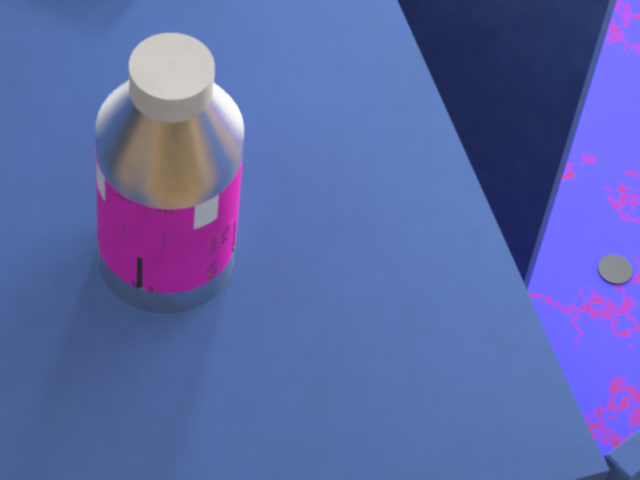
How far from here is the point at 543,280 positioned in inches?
52.86

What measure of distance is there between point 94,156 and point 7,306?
8.0 centimetres

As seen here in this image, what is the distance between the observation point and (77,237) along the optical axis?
0.81 m

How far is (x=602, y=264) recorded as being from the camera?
135.1cm

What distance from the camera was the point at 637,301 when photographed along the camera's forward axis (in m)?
1.34

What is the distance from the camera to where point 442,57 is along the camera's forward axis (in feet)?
3.81

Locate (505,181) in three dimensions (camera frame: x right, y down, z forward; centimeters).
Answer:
(11.2, -3.5, 121.1)

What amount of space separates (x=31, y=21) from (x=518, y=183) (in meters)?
0.42

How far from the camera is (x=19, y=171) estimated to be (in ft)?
2.70

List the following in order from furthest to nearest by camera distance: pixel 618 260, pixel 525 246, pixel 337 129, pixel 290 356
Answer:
pixel 618 260 > pixel 525 246 > pixel 337 129 > pixel 290 356

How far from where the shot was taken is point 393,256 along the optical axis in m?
0.81

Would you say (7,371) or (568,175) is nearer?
(7,371)

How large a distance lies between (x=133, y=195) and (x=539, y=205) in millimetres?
520

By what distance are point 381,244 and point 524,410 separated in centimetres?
9.2

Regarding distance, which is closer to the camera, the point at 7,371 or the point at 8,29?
the point at 7,371

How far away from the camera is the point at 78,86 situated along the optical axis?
0.85 metres

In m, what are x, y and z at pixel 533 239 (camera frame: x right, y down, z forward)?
(0.131, 0.000, 1.237)
